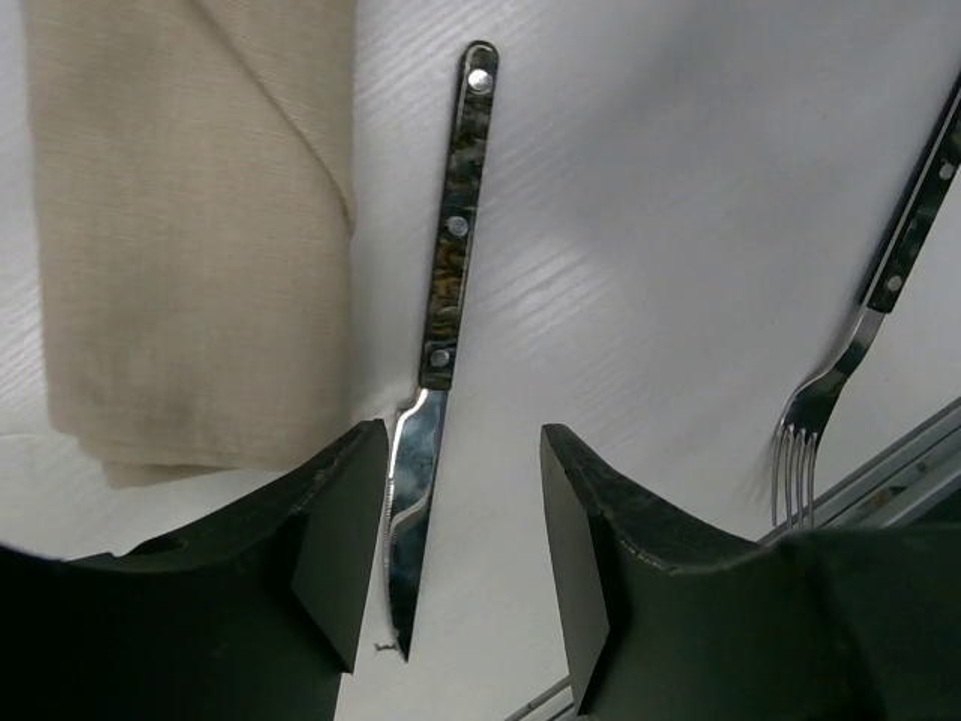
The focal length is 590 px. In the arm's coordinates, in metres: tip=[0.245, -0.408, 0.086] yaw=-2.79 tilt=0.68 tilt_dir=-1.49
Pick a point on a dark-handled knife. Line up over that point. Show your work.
Dark-handled knife: pixel (415, 451)
Where the gripper would land: (428, 370)
Offset right in the picture ~ -0.006 m
Offset up in the picture ~ -0.033 m
Picture right, in the arm's axes = (cos(yaw), sin(yaw)) = (cos(-2.79), sin(-2.79)) = (-0.939, -0.344)
Picture up, in the arm's axes = (-sin(yaw), cos(yaw)) = (0.344, -0.939)
Move = offset right * picture right + offset up * picture up = -0.006 * (-0.939, -0.344) + (-0.033) * (0.344, -0.939) = (-0.006, 0.033) m
Goal = tip + move = (0.245, -0.408) + (-0.006, 0.033) = (0.239, -0.375) m
Distance to move = sqrt((-0.006)**2 + 0.033**2) = 0.034 m
Already lined up (within 0.02 m)? 0.034 >= 0.02, so no
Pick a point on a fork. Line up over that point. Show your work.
Fork: pixel (802, 424)
Where the gripper would land: (428, 370)
Offset right in the picture ~ 0.165 m
Offset up in the picture ~ -0.035 m
Picture right, in the arm's axes = (cos(yaw), sin(yaw)) = (cos(-2.79), sin(-2.79)) = (-0.939, -0.344)
Picture up, in the arm's axes = (-sin(yaw), cos(yaw)) = (0.344, -0.939)
Move = offset right * picture right + offset up * picture up = 0.165 * (-0.939, -0.344) + (-0.035) * (0.344, -0.939) = (-0.167, -0.024) m
Goal = tip + move = (0.245, -0.408) + (-0.167, -0.024) = (0.078, -0.432) m
Distance to move = sqrt((-0.167)**2 + (-0.024)**2) = 0.169 m
Already lined up (within 0.02 m)? 0.169 >= 0.02, so no
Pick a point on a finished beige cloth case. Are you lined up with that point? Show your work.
Finished beige cloth case: pixel (191, 119)
Where the gripper would land: (428, 370)
Offset right in the picture ~ -0.068 m
Offset up in the picture ~ 0.081 m
Picture right, in the arm's axes = (cos(yaw), sin(yaw)) = (cos(-2.79), sin(-2.79)) = (-0.939, -0.344)
Picture up, in the arm's axes = (-sin(yaw), cos(yaw)) = (0.344, -0.939)
Move = offset right * picture right + offset up * picture up = -0.068 * (-0.939, -0.344) + 0.081 * (0.344, -0.939) = (0.092, -0.053) m
Goal = tip + move = (0.245, -0.408) + (0.092, -0.053) = (0.337, -0.461) m
Distance to move = sqrt(0.092**2 + (-0.053)**2) = 0.106 m
Lined up (within 0.02 m)? 0.106 >= 0.02, so no
